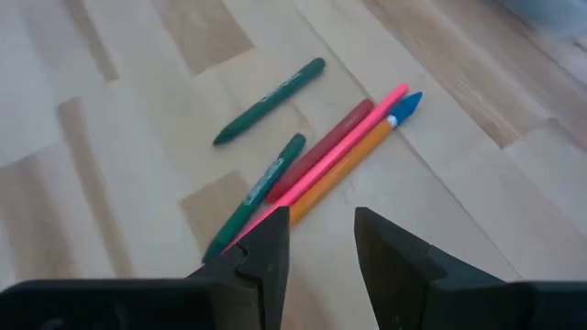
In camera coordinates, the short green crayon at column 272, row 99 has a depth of 7 inches.
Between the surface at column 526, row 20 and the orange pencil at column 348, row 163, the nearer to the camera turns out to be the orange pencil at column 348, row 163.
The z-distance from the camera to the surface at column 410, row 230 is 6 inches.
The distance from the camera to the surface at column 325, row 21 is 8 inches.
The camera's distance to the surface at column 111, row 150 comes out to 7 inches.
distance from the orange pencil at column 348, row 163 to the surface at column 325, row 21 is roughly 4 inches
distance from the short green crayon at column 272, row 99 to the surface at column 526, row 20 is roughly 7 inches
